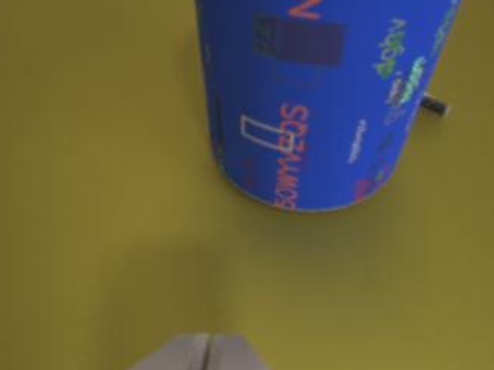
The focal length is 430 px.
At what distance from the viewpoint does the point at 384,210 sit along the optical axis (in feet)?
0.499

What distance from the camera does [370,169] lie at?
13.6 centimetres

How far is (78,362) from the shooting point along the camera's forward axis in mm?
121

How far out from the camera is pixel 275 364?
120mm

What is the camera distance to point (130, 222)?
0.150m

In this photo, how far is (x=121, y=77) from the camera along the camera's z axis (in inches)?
7.91

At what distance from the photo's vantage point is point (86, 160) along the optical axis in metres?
0.168
